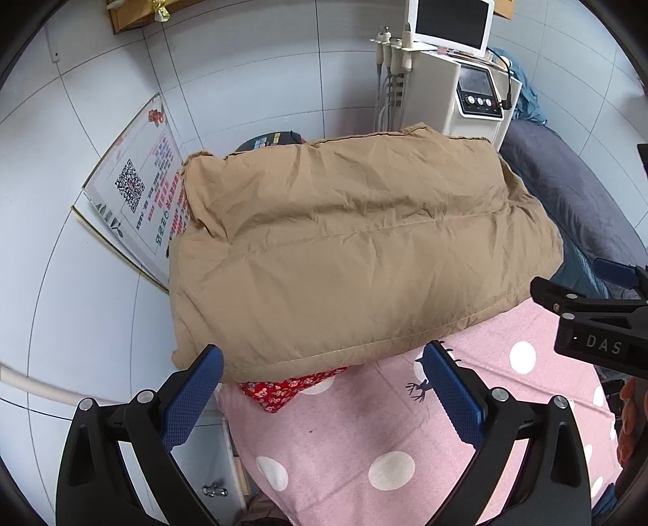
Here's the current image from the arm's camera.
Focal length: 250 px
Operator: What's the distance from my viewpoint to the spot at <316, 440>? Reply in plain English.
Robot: About 0.315 metres.
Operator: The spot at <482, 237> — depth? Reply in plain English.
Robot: It's roughly 0.279 metres from the lens.
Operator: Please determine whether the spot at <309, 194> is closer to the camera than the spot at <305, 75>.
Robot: yes
